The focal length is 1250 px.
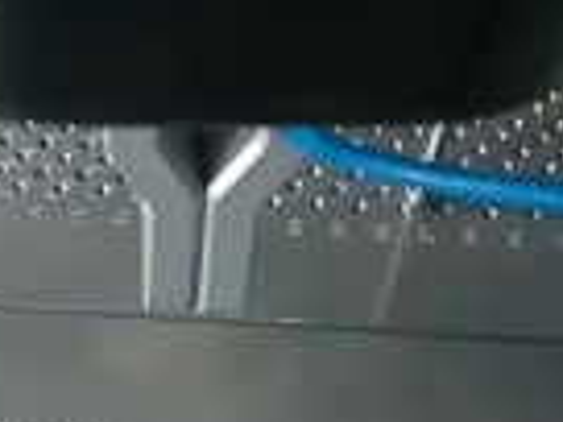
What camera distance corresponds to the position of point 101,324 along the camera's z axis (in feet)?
1.75

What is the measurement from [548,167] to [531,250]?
0.178 ft

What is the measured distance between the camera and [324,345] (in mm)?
542

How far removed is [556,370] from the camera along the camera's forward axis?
0.55 metres

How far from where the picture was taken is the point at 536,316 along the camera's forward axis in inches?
22.31

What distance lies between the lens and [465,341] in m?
0.55

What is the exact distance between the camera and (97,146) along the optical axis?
0.60 m

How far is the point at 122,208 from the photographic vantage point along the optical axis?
1.894ft

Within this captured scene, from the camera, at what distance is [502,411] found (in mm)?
532

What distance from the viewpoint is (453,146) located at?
0.63m

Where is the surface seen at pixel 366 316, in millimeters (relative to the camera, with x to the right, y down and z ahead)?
(36, 46, 555)

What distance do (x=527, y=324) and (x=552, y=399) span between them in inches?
1.47

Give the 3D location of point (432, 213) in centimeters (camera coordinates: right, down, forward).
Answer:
(6.9, 0.1, 59.8)

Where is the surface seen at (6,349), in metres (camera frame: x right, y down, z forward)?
(-0.115, 0.058, 0.518)
